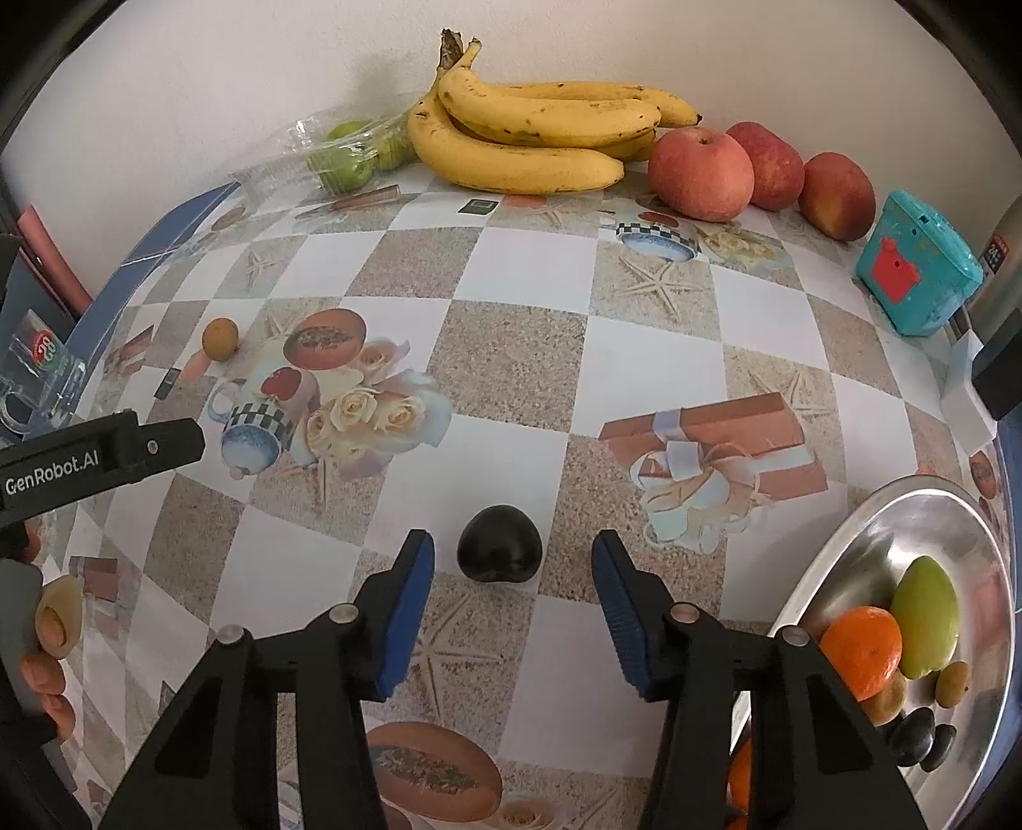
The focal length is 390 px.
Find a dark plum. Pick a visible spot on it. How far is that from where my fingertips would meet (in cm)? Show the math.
Where the fingertips would meet: at (512, 547), depth ≈ 12.9 cm
Dark plum: at (500, 553), depth ≈ 11.3 cm
Ahead = object depth − fingertip depth = 11.3 − 12.9 = -1.6 cm
Right of the fingertips ≈ -0.4 cm
Down from the fingertips ≈ -0.3 cm
Distance = √(ahead² + right² + down²) = √((-1.6)² + (-0.4)² + (-0.3)²) = 1.7 cm
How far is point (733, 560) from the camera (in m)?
0.12
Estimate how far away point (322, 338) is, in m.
0.18
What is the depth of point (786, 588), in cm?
11.3
